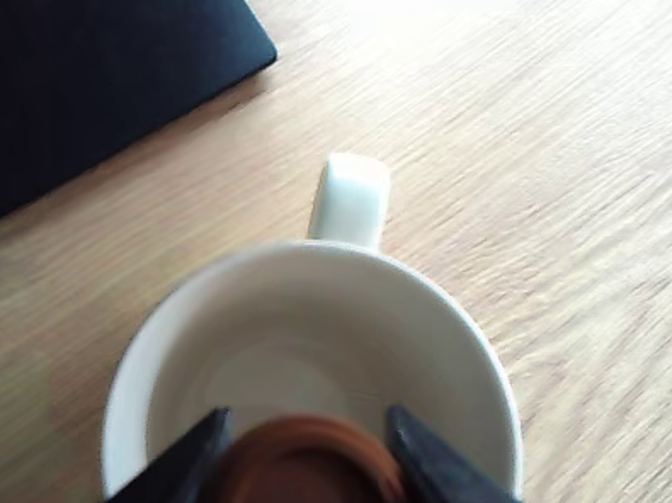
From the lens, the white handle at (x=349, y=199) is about 17cm away.
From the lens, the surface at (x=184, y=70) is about 24cm away.
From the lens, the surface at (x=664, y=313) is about 25cm away.
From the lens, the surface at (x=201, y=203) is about 24cm away.
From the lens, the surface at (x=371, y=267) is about 16cm away.
